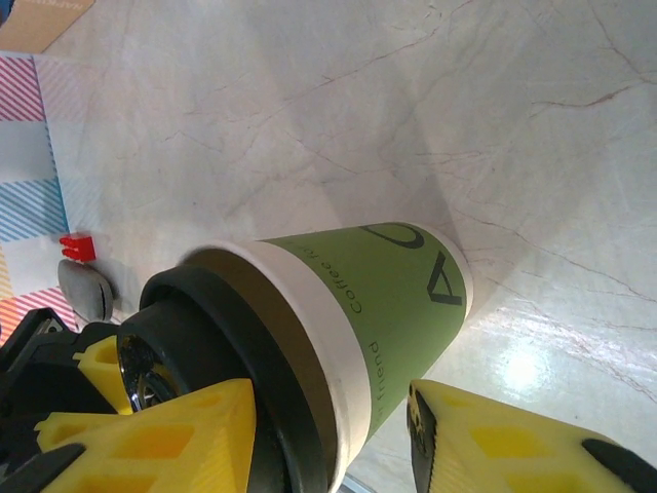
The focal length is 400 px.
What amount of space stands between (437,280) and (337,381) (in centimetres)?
7.1

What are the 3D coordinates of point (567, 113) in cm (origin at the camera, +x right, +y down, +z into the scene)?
(8.8, -4.9, 14.5)

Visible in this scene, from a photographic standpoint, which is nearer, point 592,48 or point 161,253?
point 592,48

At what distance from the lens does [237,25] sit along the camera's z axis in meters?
0.253

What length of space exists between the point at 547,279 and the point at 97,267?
1.833ft

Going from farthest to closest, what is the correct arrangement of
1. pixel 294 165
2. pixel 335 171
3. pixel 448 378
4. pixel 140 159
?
pixel 140 159 > pixel 294 165 > pixel 335 171 > pixel 448 378

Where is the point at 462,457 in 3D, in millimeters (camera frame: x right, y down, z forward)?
(20, 31, 59)

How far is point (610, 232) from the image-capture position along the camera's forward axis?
144 millimetres

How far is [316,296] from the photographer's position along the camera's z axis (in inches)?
4.27

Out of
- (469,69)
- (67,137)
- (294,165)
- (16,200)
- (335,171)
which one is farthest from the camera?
(16,200)

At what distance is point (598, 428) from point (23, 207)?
741mm

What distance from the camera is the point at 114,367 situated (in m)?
0.177

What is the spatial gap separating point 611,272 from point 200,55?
28.0cm

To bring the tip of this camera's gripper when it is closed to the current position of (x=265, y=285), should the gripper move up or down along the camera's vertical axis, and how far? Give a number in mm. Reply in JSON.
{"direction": "up", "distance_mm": 25}

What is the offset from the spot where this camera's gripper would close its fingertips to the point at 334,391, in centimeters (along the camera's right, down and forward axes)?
(0.1, 0.0, 0.6)

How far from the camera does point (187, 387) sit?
3.62 inches

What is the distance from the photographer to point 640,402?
149 millimetres

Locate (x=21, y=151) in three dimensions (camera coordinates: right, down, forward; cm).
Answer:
(-45.5, -14.5, 60.0)

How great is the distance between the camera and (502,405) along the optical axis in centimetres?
7.5

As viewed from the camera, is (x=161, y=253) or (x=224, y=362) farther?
(x=161, y=253)

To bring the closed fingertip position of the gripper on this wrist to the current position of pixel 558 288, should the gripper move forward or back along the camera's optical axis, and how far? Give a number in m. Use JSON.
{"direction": "forward", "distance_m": 0.067}

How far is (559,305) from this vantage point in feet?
0.526

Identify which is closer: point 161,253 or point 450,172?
point 450,172

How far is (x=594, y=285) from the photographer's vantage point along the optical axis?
15.1cm

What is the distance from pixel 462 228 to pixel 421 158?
1.47 inches

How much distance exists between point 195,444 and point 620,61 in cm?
16.5

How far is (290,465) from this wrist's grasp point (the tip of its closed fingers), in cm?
1.7
